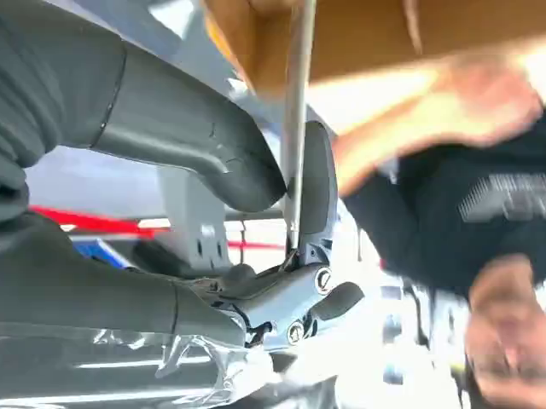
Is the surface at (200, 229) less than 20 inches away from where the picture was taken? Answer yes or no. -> No.
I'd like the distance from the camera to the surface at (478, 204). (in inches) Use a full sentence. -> The surface at (478, 204) has a depth from the camera of 28.6 inches.
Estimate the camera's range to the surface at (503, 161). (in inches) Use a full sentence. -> The surface at (503, 161) appears at a camera distance of 28.8 inches.
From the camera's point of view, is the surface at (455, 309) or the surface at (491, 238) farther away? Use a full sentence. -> Looking at the surface at (491, 238) and the surface at (455, 309), the one further back is the surface at (455, 309).
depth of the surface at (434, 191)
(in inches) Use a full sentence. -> The range from the camera to the surface at (434, 191) is 28.8 inches.
